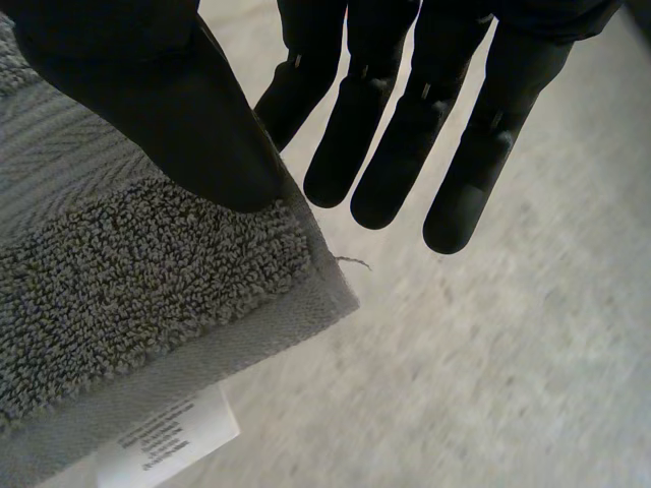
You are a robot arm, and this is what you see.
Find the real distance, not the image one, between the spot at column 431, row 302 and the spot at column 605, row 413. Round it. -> 0.38 m
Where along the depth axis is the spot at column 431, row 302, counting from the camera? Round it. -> 0.63 m
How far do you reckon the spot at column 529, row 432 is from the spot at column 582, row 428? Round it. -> 0.11 m
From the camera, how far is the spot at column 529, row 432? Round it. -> 0.63 m
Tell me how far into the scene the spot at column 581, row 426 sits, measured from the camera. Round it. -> 0.67 m
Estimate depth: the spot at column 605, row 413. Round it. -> 0.69 m
